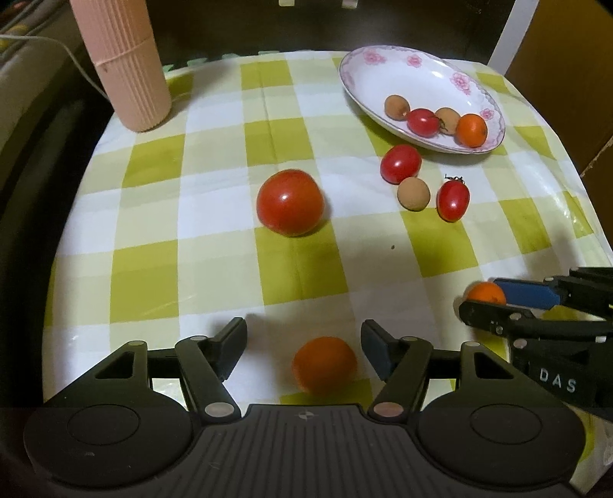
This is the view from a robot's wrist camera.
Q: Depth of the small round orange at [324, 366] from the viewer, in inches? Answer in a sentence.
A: The distance between the lens and the small round orange at [324, 366] is 5.8 in.
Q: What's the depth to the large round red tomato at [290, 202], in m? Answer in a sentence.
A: Relative to the camera, the large round red tomato at [290, 202] sits at a depth of 0.170 m.
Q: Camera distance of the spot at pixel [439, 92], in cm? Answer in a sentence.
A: The z-distance from the camera to the spot at pixel [439, 92] is 27.1 cm.
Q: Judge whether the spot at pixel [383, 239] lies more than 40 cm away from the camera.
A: no
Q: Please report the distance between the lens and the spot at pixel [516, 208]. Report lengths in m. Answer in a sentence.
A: The spot at pixel [516, 208] lies at roughly 0.225 m from the camera.
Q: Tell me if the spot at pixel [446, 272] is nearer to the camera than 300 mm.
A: yes
